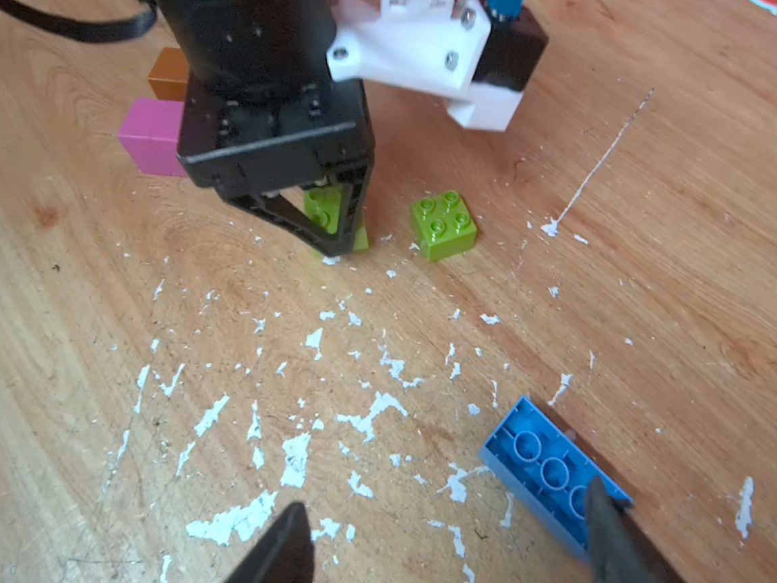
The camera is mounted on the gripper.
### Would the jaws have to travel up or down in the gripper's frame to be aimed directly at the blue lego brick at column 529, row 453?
The gripper should go down.

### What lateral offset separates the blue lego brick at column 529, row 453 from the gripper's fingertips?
Approximately 0.037 m to the right.

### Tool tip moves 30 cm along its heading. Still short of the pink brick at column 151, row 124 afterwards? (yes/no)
No.

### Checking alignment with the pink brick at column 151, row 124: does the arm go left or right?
My answer: left.

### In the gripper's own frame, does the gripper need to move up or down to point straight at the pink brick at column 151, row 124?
It's up.

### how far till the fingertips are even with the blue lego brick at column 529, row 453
0.097 m forward.

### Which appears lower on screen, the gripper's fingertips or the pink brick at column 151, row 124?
The gripper's fingertips are lower in the picture.

